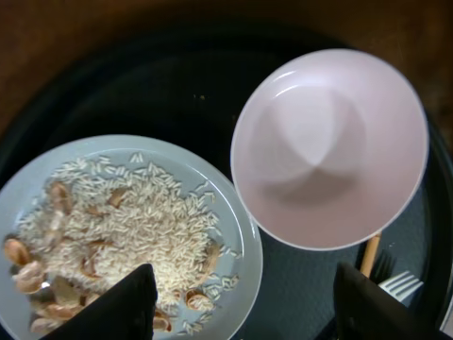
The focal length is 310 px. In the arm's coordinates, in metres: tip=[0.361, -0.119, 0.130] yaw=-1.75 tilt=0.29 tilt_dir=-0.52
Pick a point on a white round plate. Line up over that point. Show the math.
White round plate: pixel (228, 202)
Going straight down, the gripper lands at: (228, 189)
Error right in the picture ≈ 0.000 m
Error up in the picture ≈ -0.012 m
Picture right, in the arm's axes = (cos(yaw), sin(yaw)) = (cos(-1.75), sin(-1.75)) = (-0.178, -0.984)
Picture up, in the arm's axes = (-sin(yaw), cos(yaw)) = (0.984, -0.178)
Move = error right × picture right + error up × picture up = 0.000 × (-0.178, -0.984) + (-0.012) × (0.984, -0.178) = (-0.012, 0.002) m
New position = tip + move = (0.361, -0.119) + (-0.012, 0.002) = (0.349, -0.117) m
Length of the move = √((-0.012)² + 0.002²) = 0.012 m
Lined up before moving (within 0.02 m)? 0.012 < 0.02, so yes
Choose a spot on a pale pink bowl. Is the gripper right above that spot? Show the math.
Pale pink bowl: pixel (330, 149)
Going straight down, the gripper lands at: (228, 189)
Error right in the picture ≈ 0.077 m
Error up in the picture ≈ 0.026 m
Picture right, in the arm's axes = (cos(yaw), sin(yaw)) = (cos(-1.75), sin(-1.75)) = (-0.178, -0.984)
Picture up, in the arm's axes = (-sin(yaw), cos(yaw)) = (0.984, -0.178)
Move = error right × picture right + error up × picture up = 0.077 × (-0.178, -0.984) + 0.026 × (0.984, -0.178) = (0.012, -0.080) m
New position = tip + move = (0.361, -0.119) + (0.012, -0.080) = (0.373, -0.199) m
Length of the move = √(0.012² + (-0.080)²) = 0.081 m
Lined up (within 0.02 m)? 0.081 ≥ 0.02, so no
